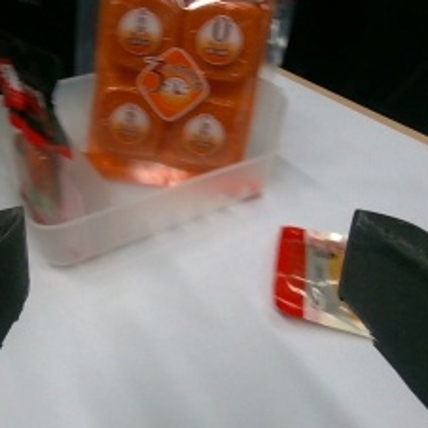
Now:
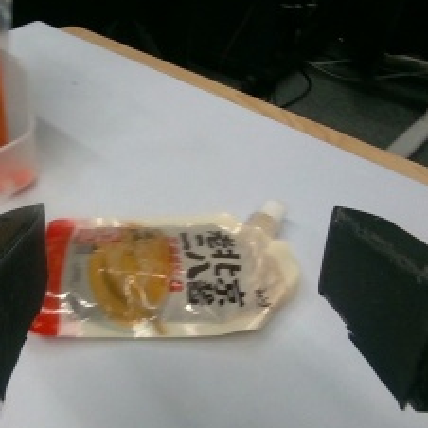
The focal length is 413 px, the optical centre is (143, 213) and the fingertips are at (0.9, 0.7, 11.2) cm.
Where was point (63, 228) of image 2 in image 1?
[299, 234]
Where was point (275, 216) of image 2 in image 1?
out of view
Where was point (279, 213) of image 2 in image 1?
out of view
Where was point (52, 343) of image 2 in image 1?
[292, 323]
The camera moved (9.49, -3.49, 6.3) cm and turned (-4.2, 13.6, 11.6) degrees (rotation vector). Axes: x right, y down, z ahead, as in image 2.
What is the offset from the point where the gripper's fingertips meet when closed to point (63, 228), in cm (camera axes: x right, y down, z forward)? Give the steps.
Same point in image 1: (299, 234)
Lens distortion: small
With the camera's turn undone = (299, 234) rotated by (4.2, -13.6, -11.6) degrees = (193, 183)
Parallax in x = 193 - 63 = 130 px
Pixels from centre = 193 - 143 = 50 px
Depth = (focal length · move right - pixels from centre · move ahead) / parallax = (413 · 9.49 - 50 · 6.3) / 130 = (3919.37 - 315) / 130 = 3604.37 / 130 = 27.7 cm
Right of the camera = (x - centre x) · depth / focal length = (63 - 143) · 27.7 / 413 = -5.4 cm
Down from the camera = (y - centre y) · depth / focal length = (228 - 213) · 27.7 / 413 = 1.0 cm
From the fingertips = (right, down, depth) - fingertips = (-5.4, 1.0, 27.7) - (0.9, 0.7, 11.2) = (-6.3, 0.3, 16.5) cm
Would the fingertips close on that exact spot? no
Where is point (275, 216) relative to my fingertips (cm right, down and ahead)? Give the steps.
Same point in image 1: out of view, so can't triangulate
Depth by eye ≈ 27.5 cm
Right of the camera = (x - centre x) · depth / focal length = (275 - 143) · 27.5 / 413 = 8.8 cm
Down from the camera = (y - centre y) · depth / focal length = (216 - 213) · 27.5 / 413 = 0.2 cm
From the fingertips = (right, down, depth) - fingertips = (8.8, 0.2, 27.5) - (0.9, 0.7, 11.2) = (7.9, -0.5, 16.3) cm
Would the fingertips close on that exact spot? no
